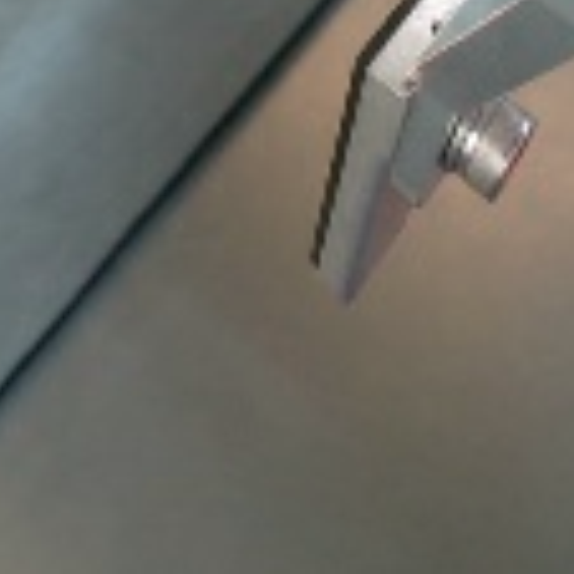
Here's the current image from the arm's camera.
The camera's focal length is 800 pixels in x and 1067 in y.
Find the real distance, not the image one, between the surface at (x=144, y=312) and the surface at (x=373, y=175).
Around 21.1 centimetres.
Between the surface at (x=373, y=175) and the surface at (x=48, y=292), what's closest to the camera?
That's the surface at (x=373, y=175).
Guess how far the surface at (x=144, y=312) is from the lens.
Roughly 32.7 centimetres.
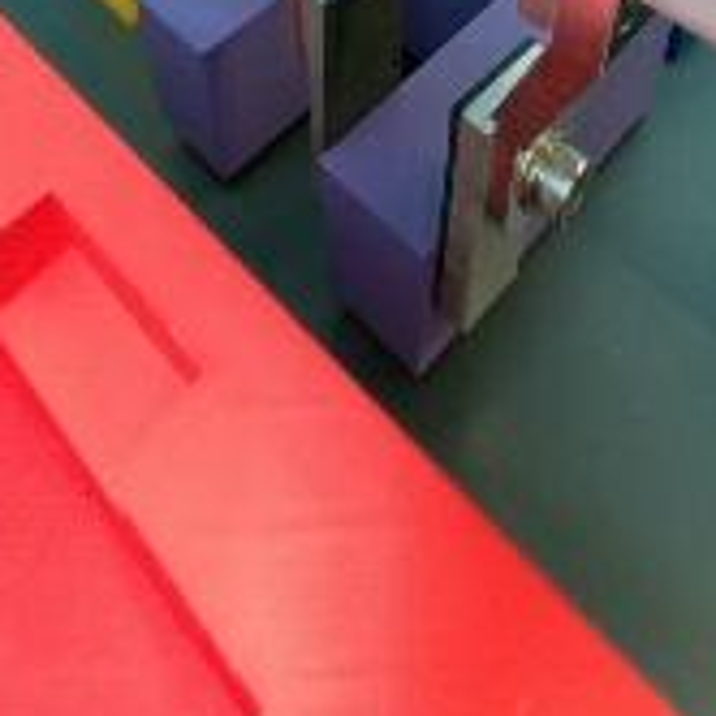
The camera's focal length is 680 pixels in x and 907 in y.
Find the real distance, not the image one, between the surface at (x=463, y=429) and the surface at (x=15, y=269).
Around 9.1 centimetres.
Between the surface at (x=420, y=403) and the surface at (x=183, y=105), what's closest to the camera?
That's the surface at (x=420, y=403).
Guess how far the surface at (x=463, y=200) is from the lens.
Roughly 12.6 centimetres.
